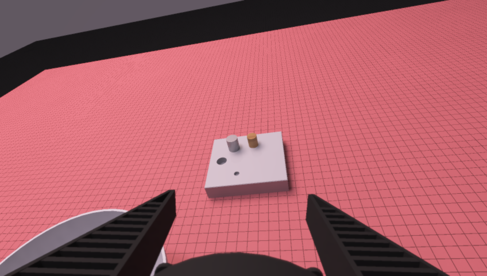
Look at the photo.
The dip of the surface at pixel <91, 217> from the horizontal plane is 80°.
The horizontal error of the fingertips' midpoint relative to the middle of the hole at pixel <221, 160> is 12.3 cm.
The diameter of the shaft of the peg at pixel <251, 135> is 1.1 cm.
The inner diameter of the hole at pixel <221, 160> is 1.1 cm.
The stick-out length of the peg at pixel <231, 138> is 1.5 cm.
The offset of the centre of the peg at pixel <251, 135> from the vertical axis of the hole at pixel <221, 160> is 4.0 cm.
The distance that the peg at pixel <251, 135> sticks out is 1.3 cm.
